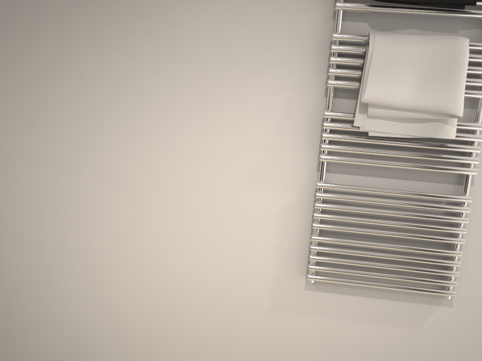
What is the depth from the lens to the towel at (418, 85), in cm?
143.8
